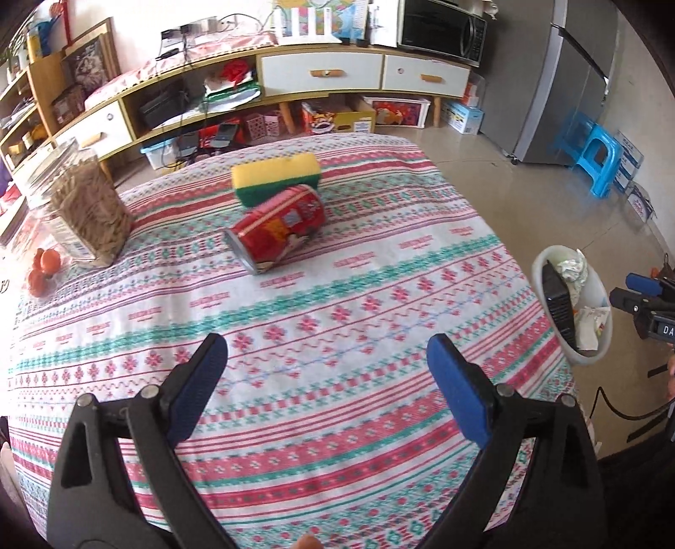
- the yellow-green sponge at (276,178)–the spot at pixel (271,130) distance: 0.923 m.
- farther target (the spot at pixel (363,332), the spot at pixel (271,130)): The spot at pixel (271,130).
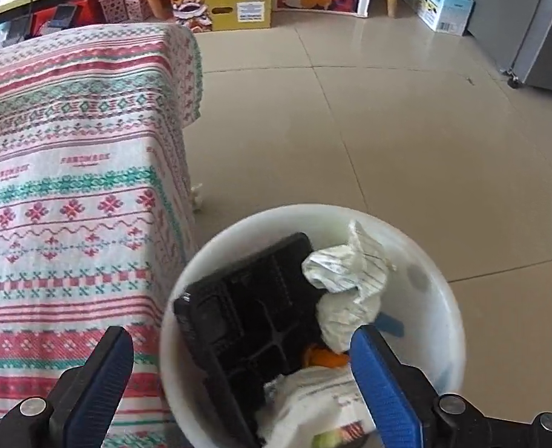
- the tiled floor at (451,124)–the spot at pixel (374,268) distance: 0.736 m.
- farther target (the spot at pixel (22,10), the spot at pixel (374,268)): The spot at pixel (22,10).
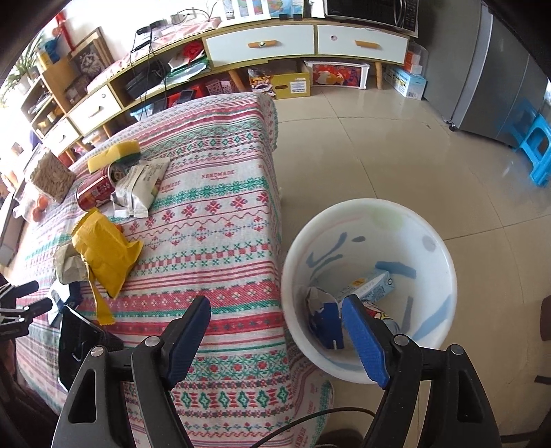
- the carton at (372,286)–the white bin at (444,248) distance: 0.138 m.
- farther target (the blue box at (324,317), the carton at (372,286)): The carton.
